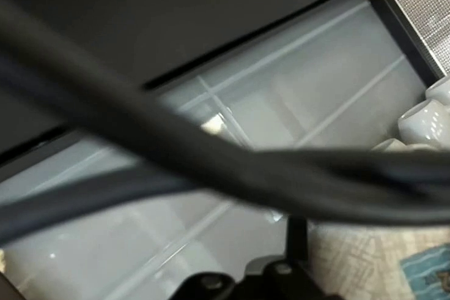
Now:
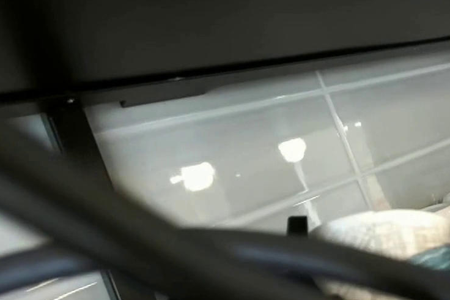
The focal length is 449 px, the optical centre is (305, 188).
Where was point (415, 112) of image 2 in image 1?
[310, 83]
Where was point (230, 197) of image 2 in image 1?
[145, 236]
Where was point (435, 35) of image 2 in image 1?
[308, 2]
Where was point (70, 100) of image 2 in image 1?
out of view
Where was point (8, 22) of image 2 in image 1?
out of view
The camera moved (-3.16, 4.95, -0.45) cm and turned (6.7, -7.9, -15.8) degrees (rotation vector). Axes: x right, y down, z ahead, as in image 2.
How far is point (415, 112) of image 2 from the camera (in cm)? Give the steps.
In image 1: (310, 83)
Lens distortion: small
Without the rotation = (310, 83) rotated by (-6.7, 7.9, 15.8) degrees = (392, 149)
Shift in y = 149 - 112 = 37 px
Pixels from centre = 149 - 188 = -39 px
Depth = (focal length · move down - pixels from centre · move ahead) / shift = (449 · 4.95 - (-39) · (-0.45)) / 37 = (2222.55 - 17.55) / 37 = 2205 / 37 = 59.6 cm
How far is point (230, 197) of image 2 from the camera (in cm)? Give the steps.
In image 1: (145, 236)
Lens distortion: small
Without the rotation = (145, 236) rotated by (-6.7, 7.9, 15.8) degrees = (196, 250)
Shift in y = 250 - 197 = 53 px
Pixels from centre = 250 - 188 = 62 px
Depth = (focal length · move down - pixels from centre · move ahead) / shift = (449 · 4.95 - 62 · (-0.45)) / 53 = (2222.55 - (-27.9)) / 53 = 2250.45 / 53 = 42.5 cm
